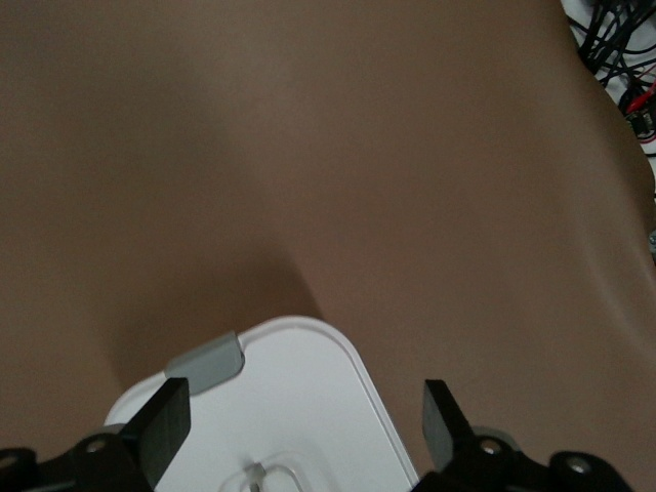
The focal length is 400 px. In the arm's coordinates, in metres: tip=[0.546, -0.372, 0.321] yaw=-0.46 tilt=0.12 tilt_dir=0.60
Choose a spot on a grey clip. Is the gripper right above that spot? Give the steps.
Grey clip: at (215, 363)
Spot straight below the gripper: (307, 328)
Offset right in the picture ≈ -0.075 m
Offset up in the picture ≈ -0.026 m
Picture right, in the arm's axes = (cos(yaw), sin(yaw)) = (cos(-0.46), sin(-0.46)) = (0.896, -0.444)
Picture up, in the arm's axes = (-sin(yaw), cos(yaw)) = (0.444, 0.896)
Move = offset right × picture right + offset up × picture up = -0.075 × (0.896, -0.444) + (-0.026) × (0.444, 0.896) = (-0.079, 0.010) m
Target = tip + move = (0.546, -0.372) + (-0.079, 0.010) = (0.467, -0.362) m
Distance to move = √((-0.079)² + 0.010²) = 0.080 m
Lined up (within 0.02 m)? 0.080 ≥ 0.02, so no
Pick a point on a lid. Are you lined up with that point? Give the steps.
Lid: at (299, 420)
Spot straight below the gripper: (307, 328)
Offset right in the picture ≈ -0.007 m
Offset up in the picture ≈ -0.080 m
Picture right, in the arm's axes = (cos(yaw), sin(yaw)) = (cos(-0.46), sin(-0.46)) = (0.896, -0.444)
Picture up, in the arm's axes = (-sin(yaw), cos(yaw)) = (0.444, 0.896)
Move = offset right × picture right + offset up × picture up = -0.007 × (0.896, -0.444) + (-0.080) × (0.444, 0.896) = (-0.042, -0.069) m
Target = tip + move = (0.546, -0.372) + (-0.042, -0.069) = (0.504, -0.441) m
Distance to move = √((-0.042)² + (-0.069)²) = 0.081 m
Lined up (within 0.02 m)? 0.081 ≥ 0.02, so no
